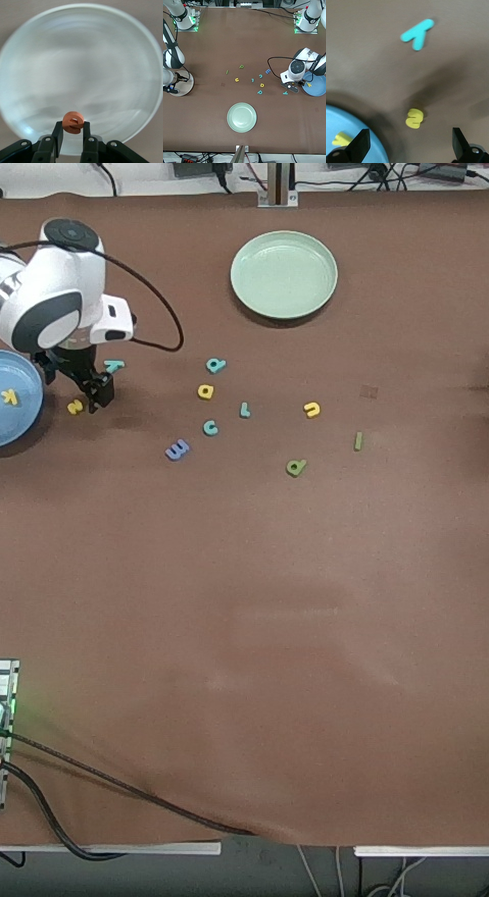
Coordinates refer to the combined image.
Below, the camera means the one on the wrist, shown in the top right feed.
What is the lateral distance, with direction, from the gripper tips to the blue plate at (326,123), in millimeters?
That's 129 mm to the left.
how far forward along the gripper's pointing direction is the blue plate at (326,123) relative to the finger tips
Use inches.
Roughly 1.5 in ahead of the tips.
